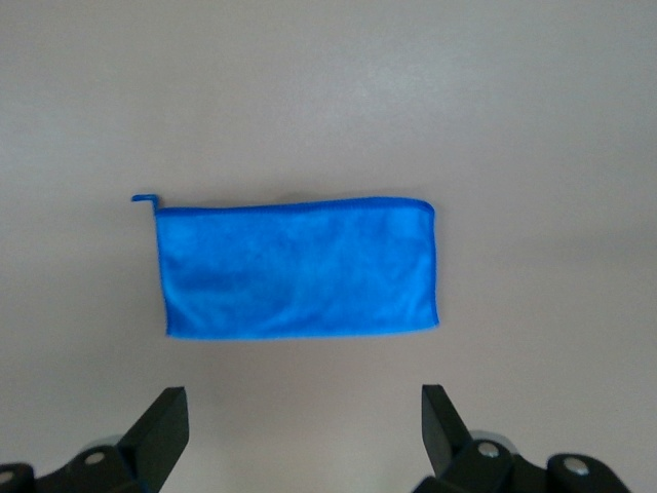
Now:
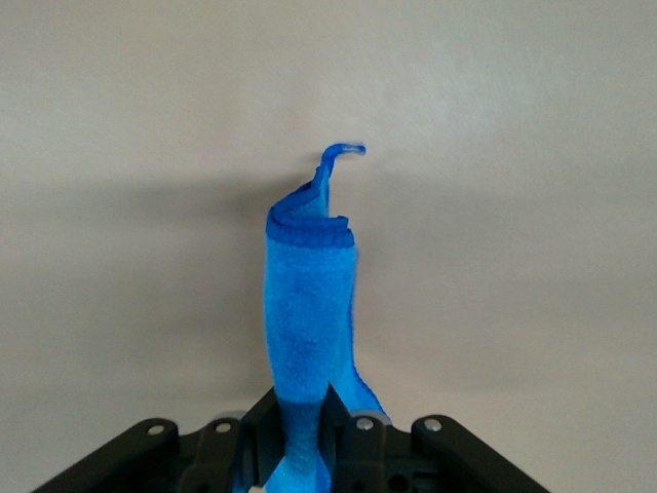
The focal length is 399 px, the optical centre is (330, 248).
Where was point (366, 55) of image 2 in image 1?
[247, 80]
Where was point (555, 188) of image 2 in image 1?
[392, 161]
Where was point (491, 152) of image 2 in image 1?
[343, 139]
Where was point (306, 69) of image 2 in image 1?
[207, 92]
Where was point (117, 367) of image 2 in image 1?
[99, 314]
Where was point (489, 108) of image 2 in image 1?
[336, 109]
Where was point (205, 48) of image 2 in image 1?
[137, 83]
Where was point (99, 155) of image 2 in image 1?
[71, 162]
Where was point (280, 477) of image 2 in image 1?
on the gripper
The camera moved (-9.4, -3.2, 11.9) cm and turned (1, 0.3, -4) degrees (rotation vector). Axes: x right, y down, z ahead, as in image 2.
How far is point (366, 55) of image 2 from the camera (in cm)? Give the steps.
In image 1: (247, 80)
Lens distortion: small
Without the rotation = (247, 80) rotated by (-1, -0.3, 4) degrees = (257, 83)
Shift in x = 257 - 366 = -109 px
Pixels from centre = 257 - 330 = -73 px
Depth = (focal length × move right - pixels from centre × move ahead) / shift = (399 × (-9.4) - (-73) × 11.9) / (-109) = (-3750.6 - (-868.7)) / (-109) = -2881.9 / (-109) = 26.4 cm
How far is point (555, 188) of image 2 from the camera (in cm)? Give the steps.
In image 1: (392, 161)
Lens distortion: small
Without the rotation = (392, 161) rotated by (-1, -0.3, 4) degrees = (395, 173)
Shift in x = 395 - 555 = -160 px
Pixels from centre = 395 - 330 = 65 px
Depth = (focal length × move right - pixels from centre × move ahead) / shift = (399 × (-9.4) - 65 × 11.9) / (-160) = (-3750.6 - 773.5) / (-160) = -4524.1 / (-160) = 28.3 cm
